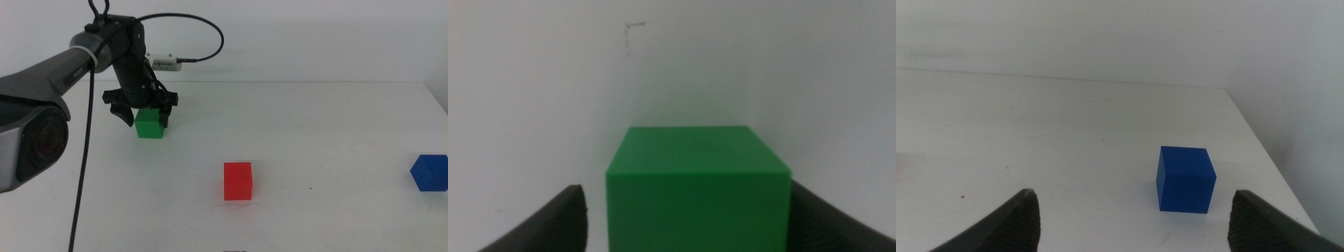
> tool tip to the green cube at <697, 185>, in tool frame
Right by 4 millimeters, up by 19 millimeters and back by 16 millimeters.
